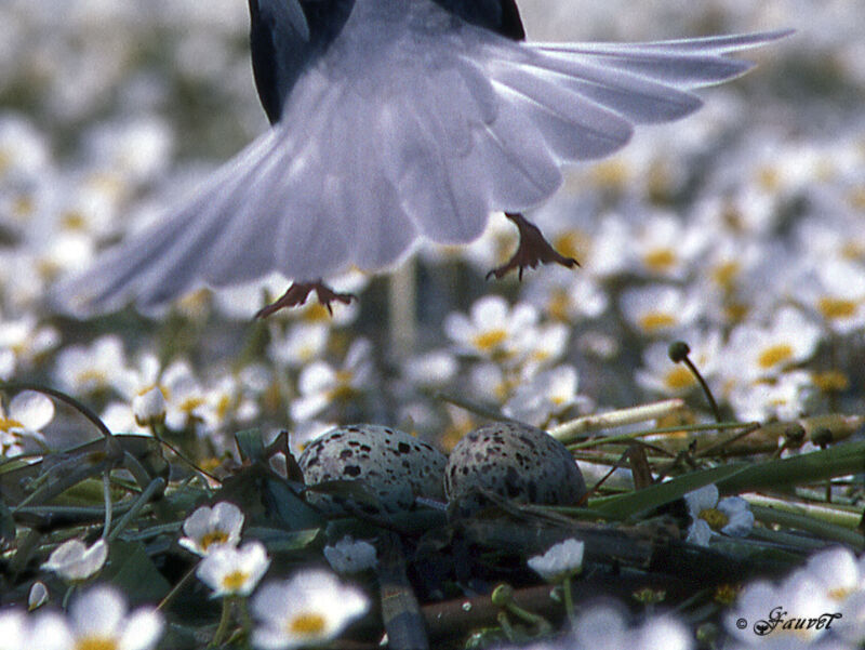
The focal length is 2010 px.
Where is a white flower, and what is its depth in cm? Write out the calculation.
Position in the image: (305, 610)
Edge pixels: (254, 629), (364, 595)
Apparent size = √((364 - 254)² + (629 - 595)²) = 115 px
Real size ≈ 2.3 cm
Distance = focal length × real size / apparent size = 2010 × 2.3 / 115 = 40.2 cm
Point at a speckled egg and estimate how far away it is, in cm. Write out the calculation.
Position in the image: (373, 466)
Edge pixels: (297, 461), (443, 472)
Apparent size = √((443 - 297)² + (472 - 461)²) = 146 px
Real size ≈ 3.4 cm
Distance = focal length × real size / apparent size = 2010 × 3.4 / 146 = 46.8 cm
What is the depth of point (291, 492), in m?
0.453
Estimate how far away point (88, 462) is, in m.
0.457
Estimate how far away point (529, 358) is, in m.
0.593
